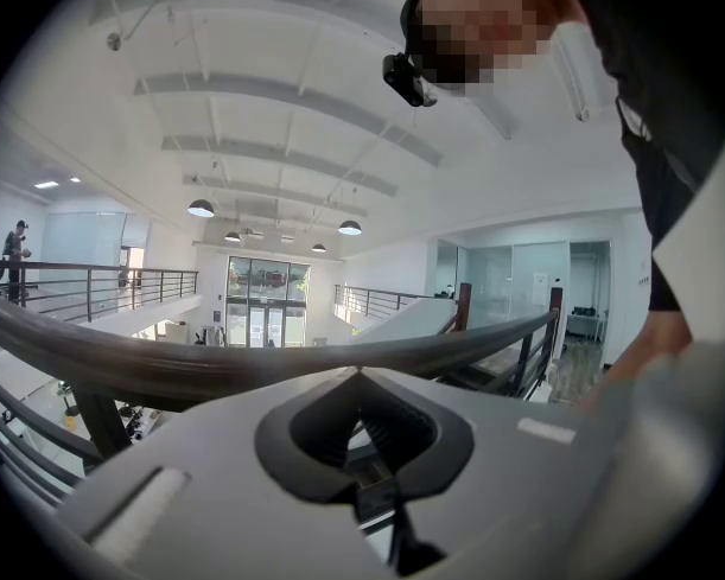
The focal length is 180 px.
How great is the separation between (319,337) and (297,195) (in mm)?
4378

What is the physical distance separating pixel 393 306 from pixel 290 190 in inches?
131.37

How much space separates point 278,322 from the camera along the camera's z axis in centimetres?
552.5

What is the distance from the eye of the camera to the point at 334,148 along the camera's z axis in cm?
232.7

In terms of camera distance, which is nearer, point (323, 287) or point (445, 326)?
point (445, 326)

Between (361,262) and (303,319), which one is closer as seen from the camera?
(361,262)

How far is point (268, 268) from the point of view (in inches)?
206.79

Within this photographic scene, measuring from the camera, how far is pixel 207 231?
13.805 feet

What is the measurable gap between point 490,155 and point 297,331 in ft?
21.034

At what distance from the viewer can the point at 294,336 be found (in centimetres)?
577.9

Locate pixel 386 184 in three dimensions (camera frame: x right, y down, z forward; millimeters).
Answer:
(474, -2101, 3232)

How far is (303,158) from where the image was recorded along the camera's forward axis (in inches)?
98.11

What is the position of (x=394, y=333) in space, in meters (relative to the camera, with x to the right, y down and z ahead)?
(0.316, 0.435, 1.730)

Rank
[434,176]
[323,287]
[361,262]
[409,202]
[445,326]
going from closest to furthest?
[445,326], [434,176], [409,202], [361,262], [323,287]

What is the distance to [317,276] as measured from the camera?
223.80 inches

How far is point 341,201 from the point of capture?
12.765 ft

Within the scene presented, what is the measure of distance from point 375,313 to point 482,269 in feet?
8.294
